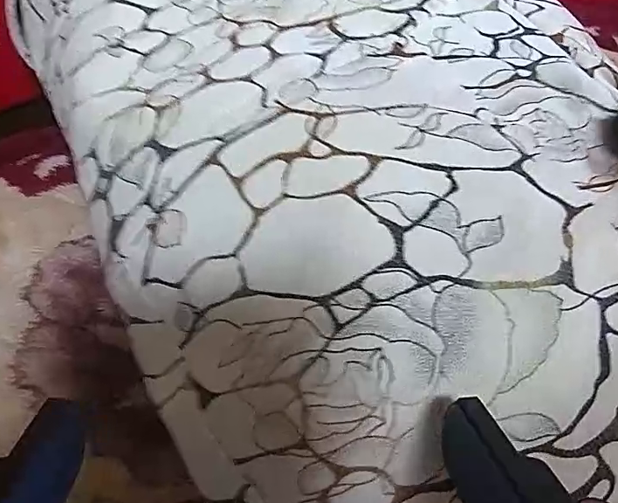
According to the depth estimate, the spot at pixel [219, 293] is 13.5 cm from the camera.
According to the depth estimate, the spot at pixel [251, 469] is 11.8 cm from the camera.
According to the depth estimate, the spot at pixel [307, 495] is 11.0 cm from the camera.
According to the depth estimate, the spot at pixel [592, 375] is 11.1 cm from the camera.
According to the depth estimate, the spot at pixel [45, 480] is 8.3 cm from the camera.
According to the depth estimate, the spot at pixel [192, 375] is 13.2 cm from the camera.
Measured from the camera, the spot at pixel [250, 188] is 14.4 cm away.
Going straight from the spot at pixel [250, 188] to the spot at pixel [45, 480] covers 9.1 cm.
